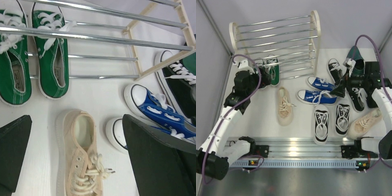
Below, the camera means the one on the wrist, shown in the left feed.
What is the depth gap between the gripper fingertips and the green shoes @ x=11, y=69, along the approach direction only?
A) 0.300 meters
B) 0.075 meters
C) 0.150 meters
C
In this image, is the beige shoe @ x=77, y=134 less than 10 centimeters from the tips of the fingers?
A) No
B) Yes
A
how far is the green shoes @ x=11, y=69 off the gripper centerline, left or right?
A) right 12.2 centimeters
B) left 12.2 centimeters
B
